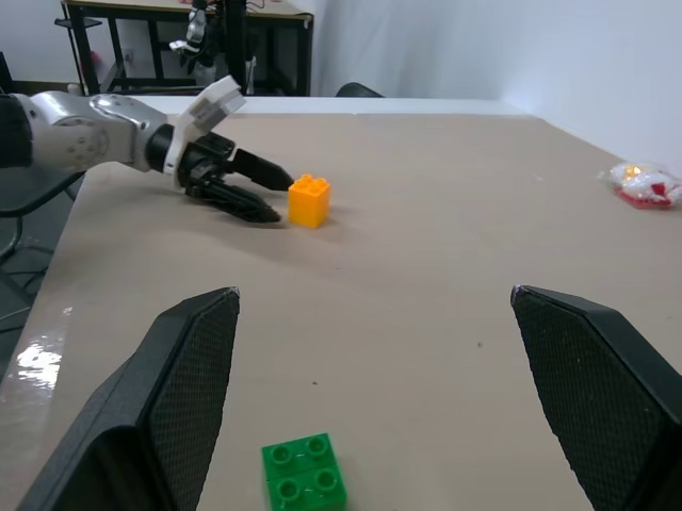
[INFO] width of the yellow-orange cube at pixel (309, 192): 0.038 m
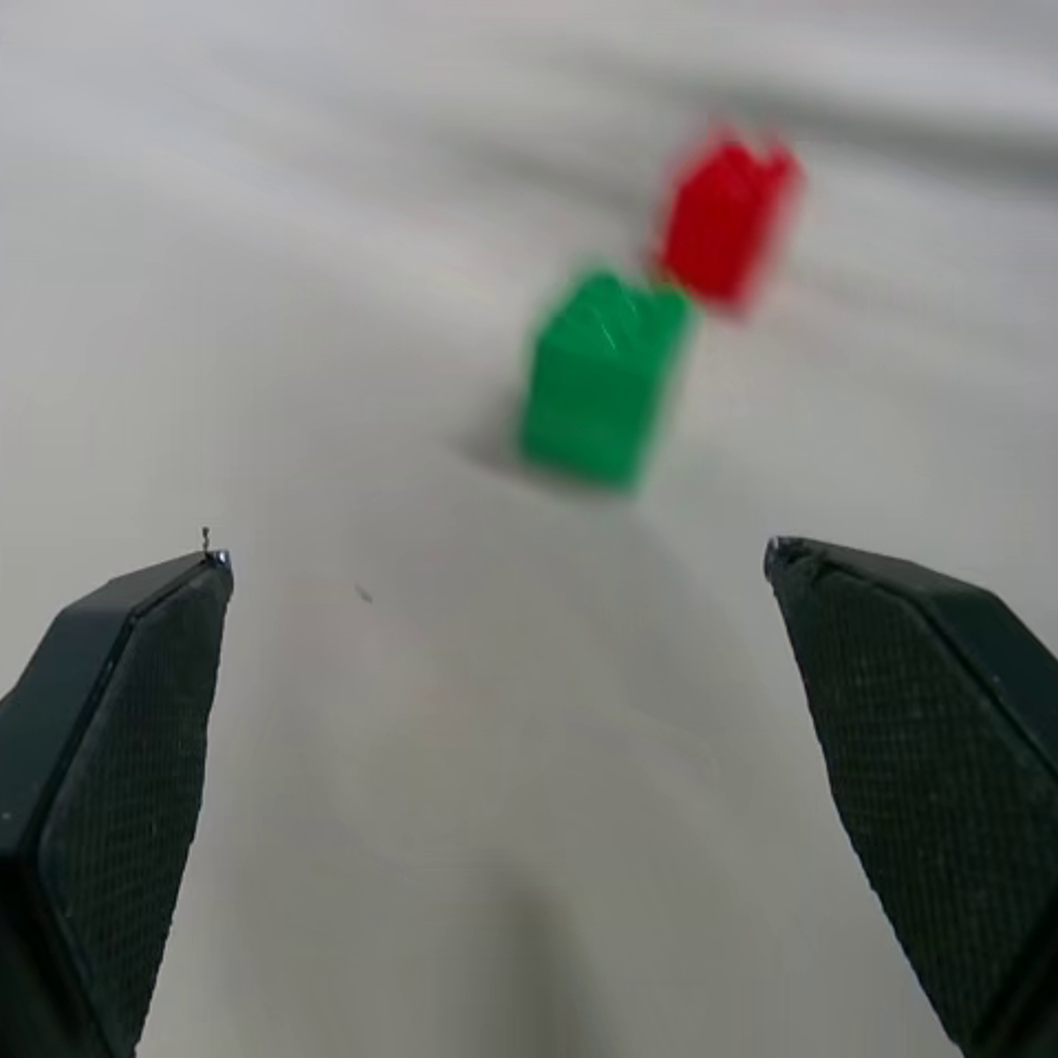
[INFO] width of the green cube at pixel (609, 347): 0.030 m
